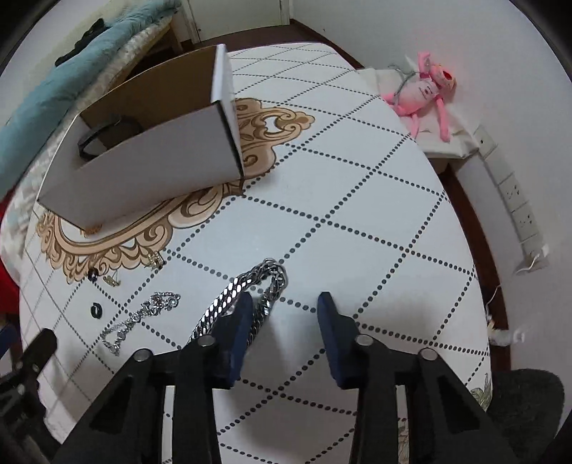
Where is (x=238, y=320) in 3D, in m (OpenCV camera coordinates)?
(-0.020, 0.034, 0.092)

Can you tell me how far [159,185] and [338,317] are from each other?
0.462 feet

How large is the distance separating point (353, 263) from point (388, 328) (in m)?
0.05

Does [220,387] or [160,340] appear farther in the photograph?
[160,340]

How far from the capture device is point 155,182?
13.0cm

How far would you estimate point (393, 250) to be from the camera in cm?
13.1

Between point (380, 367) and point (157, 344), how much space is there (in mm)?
133

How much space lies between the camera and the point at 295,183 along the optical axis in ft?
0.49

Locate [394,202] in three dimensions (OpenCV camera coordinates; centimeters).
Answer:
(7.9, -2.9, 14.3)

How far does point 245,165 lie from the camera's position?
159 millimetres

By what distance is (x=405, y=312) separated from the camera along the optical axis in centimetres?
11.8

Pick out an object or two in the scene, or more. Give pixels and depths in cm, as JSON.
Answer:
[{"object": "table", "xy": [358, 214], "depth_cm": 14.1}]

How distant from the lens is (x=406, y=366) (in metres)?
0.06

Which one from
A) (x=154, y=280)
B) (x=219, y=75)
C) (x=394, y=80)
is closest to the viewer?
(x=219, y=75)

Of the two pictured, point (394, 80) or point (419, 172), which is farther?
point (394, 80)

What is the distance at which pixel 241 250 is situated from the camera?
13.7cm

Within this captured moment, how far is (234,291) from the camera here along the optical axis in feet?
0.42

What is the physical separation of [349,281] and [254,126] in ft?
0.49
